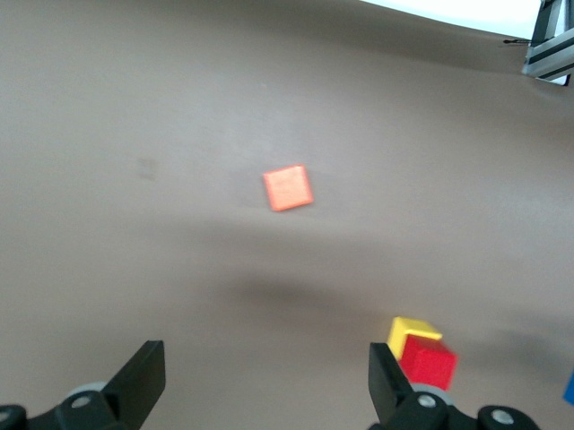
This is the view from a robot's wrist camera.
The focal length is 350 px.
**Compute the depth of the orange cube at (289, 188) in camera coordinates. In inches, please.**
17.3 in.

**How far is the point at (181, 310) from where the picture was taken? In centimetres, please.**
49.3 cm.

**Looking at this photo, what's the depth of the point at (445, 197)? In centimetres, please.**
49.5 cm.

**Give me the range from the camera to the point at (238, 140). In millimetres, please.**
471 mm.

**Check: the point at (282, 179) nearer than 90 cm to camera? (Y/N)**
Y.

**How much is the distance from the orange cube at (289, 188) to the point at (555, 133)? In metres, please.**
0.394 m.

